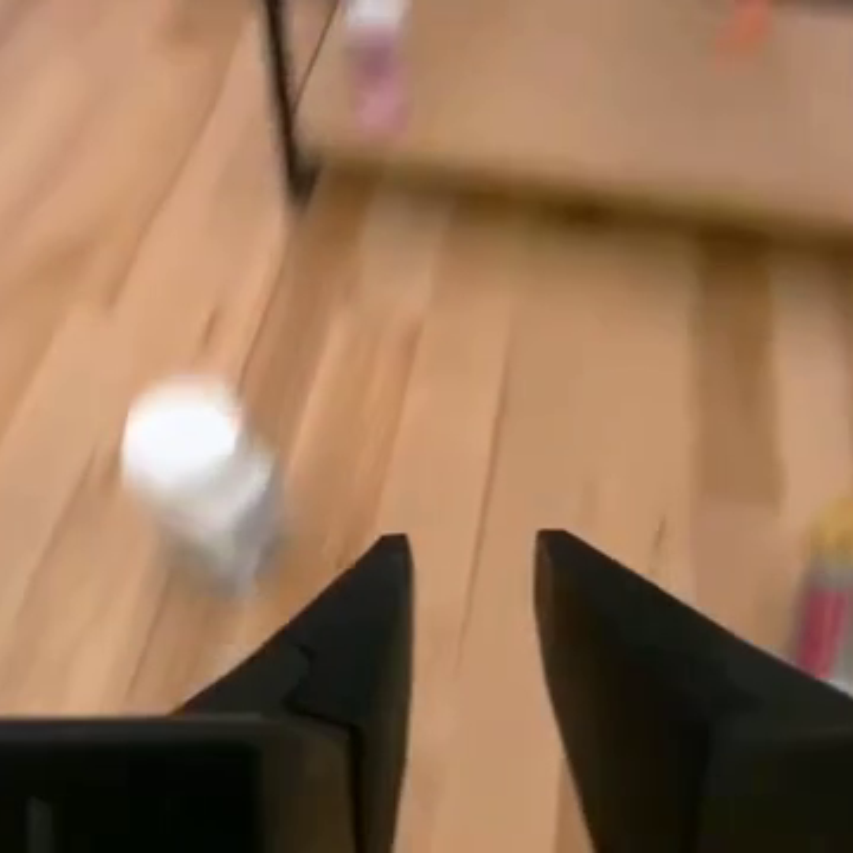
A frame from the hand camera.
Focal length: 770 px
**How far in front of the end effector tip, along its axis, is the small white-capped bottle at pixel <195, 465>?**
132 mm

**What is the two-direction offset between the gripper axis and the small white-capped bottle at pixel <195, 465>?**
left 77 mm; down 39 mm

